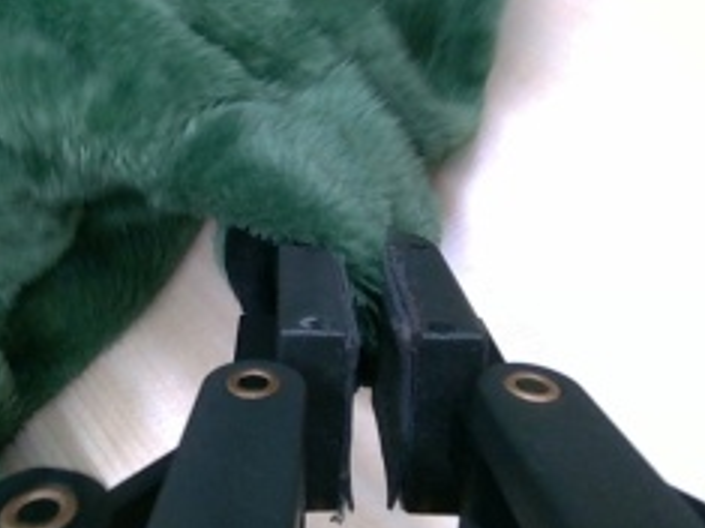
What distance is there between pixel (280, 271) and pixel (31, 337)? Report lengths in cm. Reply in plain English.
About 8.1 centimetres, straight-line.
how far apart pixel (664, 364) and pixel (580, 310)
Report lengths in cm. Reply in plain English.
Looks like 1.9 centimetres.
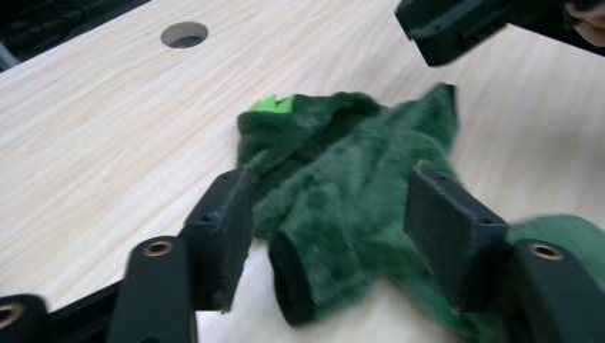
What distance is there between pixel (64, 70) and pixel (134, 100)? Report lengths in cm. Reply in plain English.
About 8.8 centimetres, straight-line.
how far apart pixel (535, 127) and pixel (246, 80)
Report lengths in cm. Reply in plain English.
Looks like 26.3 centimetres.
